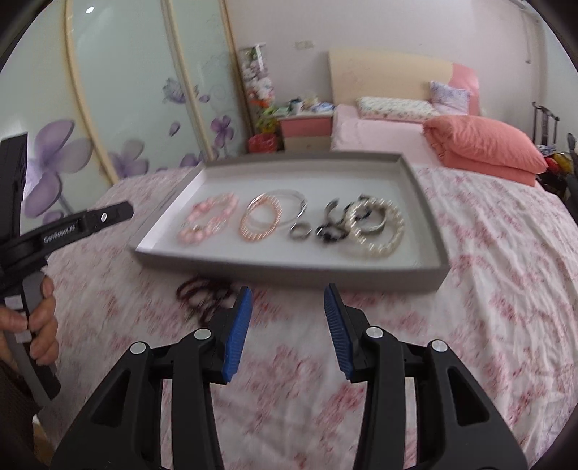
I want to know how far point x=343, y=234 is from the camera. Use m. 0.214
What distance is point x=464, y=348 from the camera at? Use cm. 11.3
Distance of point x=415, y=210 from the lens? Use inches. 8.5
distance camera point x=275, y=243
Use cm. 22.6
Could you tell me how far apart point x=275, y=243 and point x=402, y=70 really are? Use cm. 208.5
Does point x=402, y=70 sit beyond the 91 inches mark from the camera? Nope
